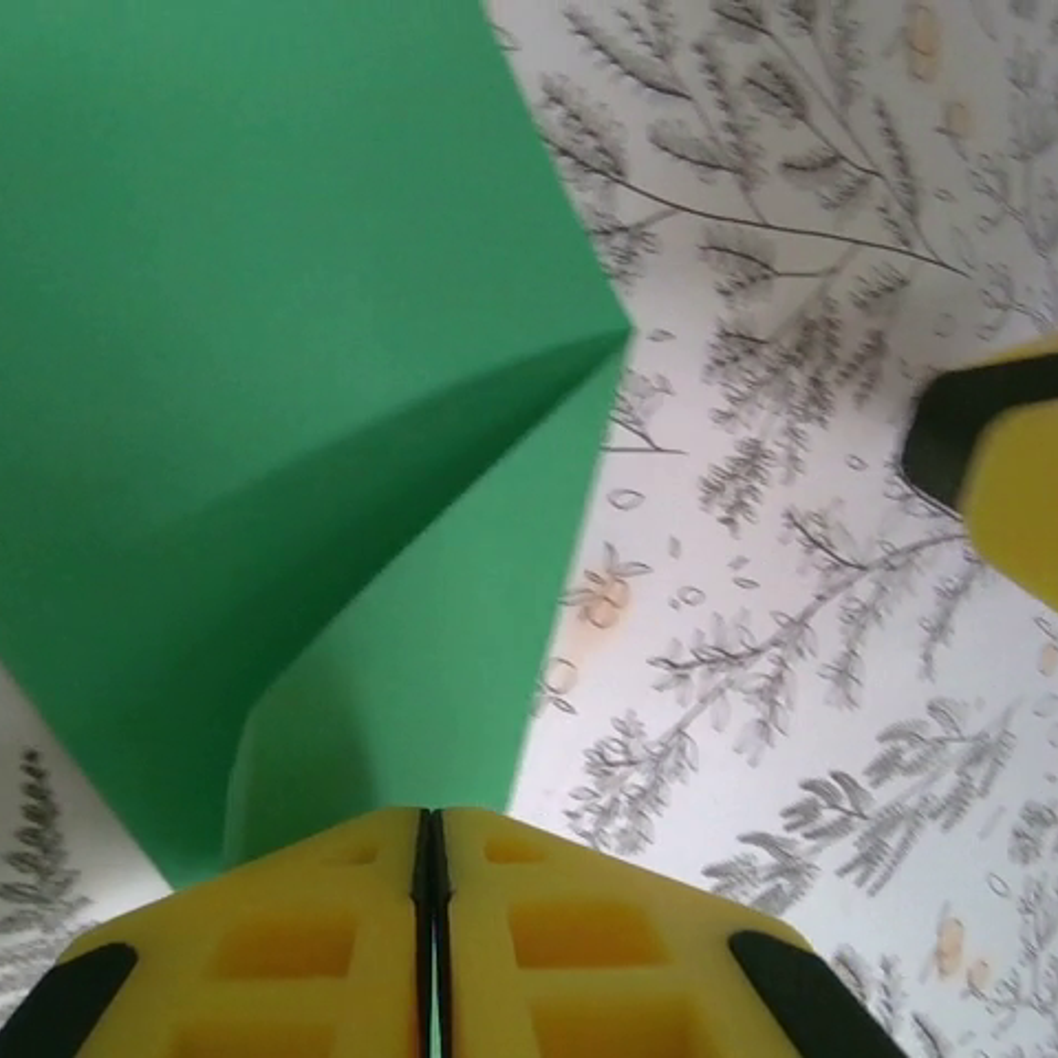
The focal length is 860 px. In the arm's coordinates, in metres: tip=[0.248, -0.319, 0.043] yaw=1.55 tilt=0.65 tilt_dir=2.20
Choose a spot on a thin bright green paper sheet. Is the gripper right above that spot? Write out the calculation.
Thin bright green paper sheet: at (199, 314)
Going straight down, the gripper lands at: (325, 768)
Offset right in the image ≈ -0.016 m
Offset up in the image ≈ 0.060 m
Image right, in the arm's axes = (cos(yaw), sin(yaw)) = (cos(1.55), sin(1.55)) = (0.021, 1.000)
Image up, in the arm's axes = (-sin(yaw), cos(yaw)) = (-1.000, 0.021)
Move = offset right × image right + offset up × image up = -0.016 × (0.021, 1.000) + 0.060 × (-1.000, 0.021) = (-0.060, -0.015) m
New position = tip + move = (0.248, -0.319) + (-0.060, -0.015) = (0.188, -0.334) m
Length of the move = √((-0.060)² + (-0.015)²) = 0.062 m
Lined up (within 0.02 m)? 0.062 ≥ 0.02, so no
